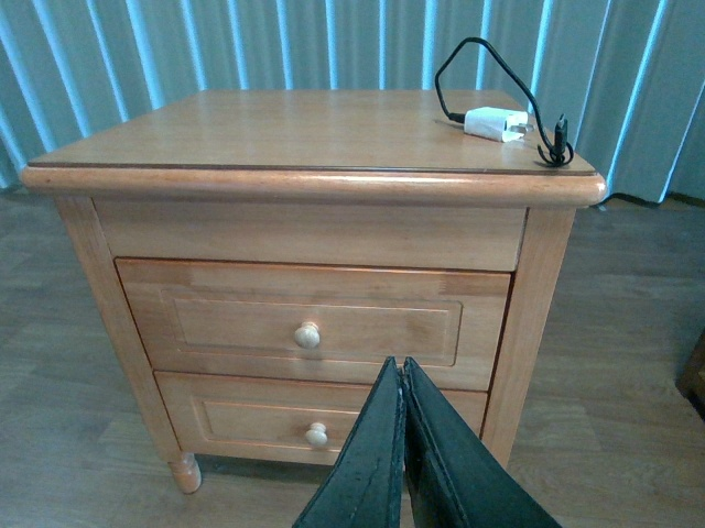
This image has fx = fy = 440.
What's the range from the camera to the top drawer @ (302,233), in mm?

376

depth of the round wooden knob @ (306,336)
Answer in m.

0.417

